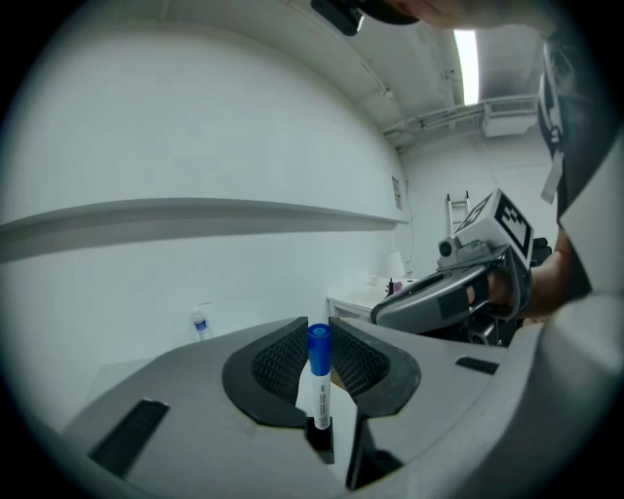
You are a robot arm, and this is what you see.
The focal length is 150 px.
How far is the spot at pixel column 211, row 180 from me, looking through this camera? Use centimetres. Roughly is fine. Somewhere near 45 cm.
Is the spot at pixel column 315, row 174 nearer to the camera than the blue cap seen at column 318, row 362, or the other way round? Looks like the blue cap seen at column 318, row 362.
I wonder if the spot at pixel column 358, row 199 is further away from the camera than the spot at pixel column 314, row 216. yes
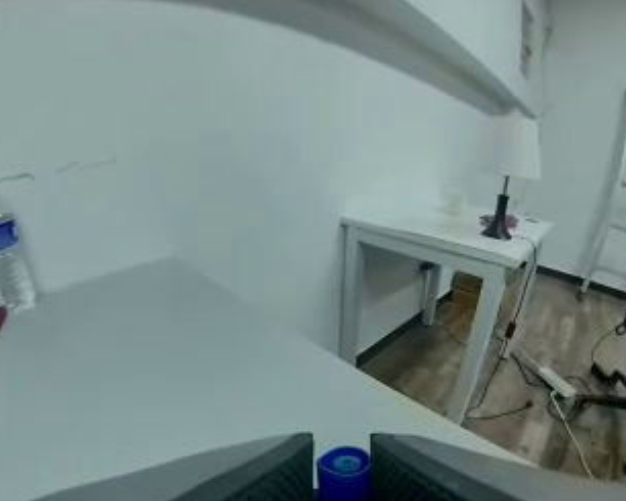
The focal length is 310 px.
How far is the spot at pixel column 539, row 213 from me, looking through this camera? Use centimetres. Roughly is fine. Somewhere near 221 cm.
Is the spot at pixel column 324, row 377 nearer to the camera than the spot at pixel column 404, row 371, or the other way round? Looks like the spot at pixel column 324, row 377.
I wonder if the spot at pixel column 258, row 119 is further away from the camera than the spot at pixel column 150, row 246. yes
